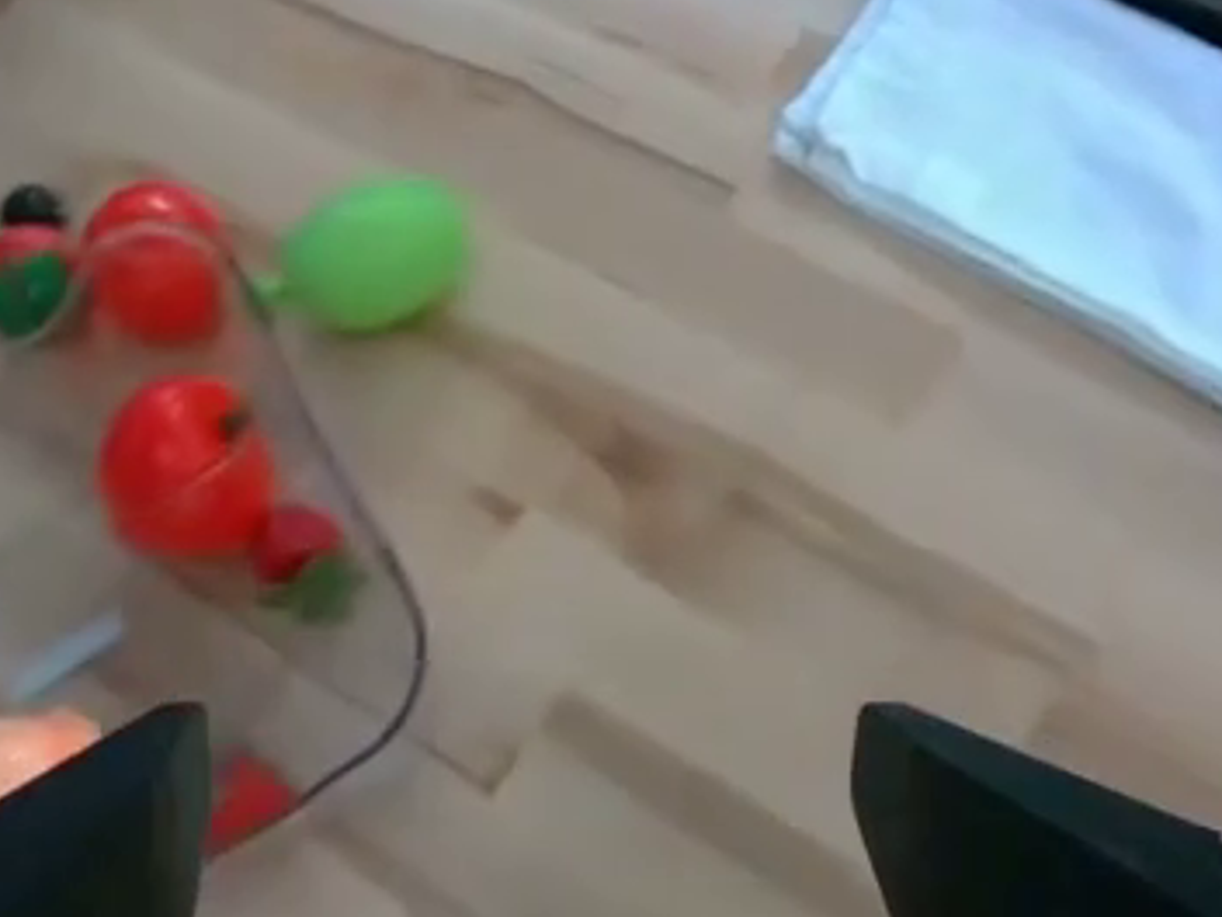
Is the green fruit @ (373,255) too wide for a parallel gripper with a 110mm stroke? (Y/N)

N

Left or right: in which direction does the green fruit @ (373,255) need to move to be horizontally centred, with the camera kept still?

right

